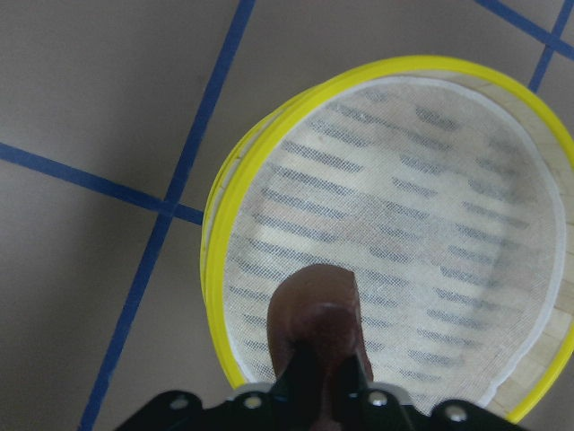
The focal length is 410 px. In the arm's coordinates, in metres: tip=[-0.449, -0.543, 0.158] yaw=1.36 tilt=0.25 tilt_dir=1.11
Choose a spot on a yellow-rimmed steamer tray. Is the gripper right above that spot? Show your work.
Yellow-rimmed steamer tray: pixel (413, 172)
Spot straight below the gripper: (277, 295)
Gap right in the image ≈ 0.084 m
Gap up in the image ≈ 0.068 m
Image right, in the arm's axes = (cos(yaw), sin(yaw)) = (cos(1.36), sin(1.36)) = (0.209, 0.978)
Image up, in the arm's axes = (-sin(yaw), cos(yaw)) = (-0.978, 0.209)
Move = gap right × image right + gap up × image up = 0.084 × (0.209, 0.978) + 0.068 × (-0.978, 0.209) = (-0.049, 0.096) m
Goal = tip + move = (-0.449, -0.543) + (-0.049, 0.096) = (-0.498, -0.447) m
Distance to move = √((-0.049)² + 0.096²) = 0.108 m
Lined up (within 0.02 m)? 0.108 ≥ 0.02, so no
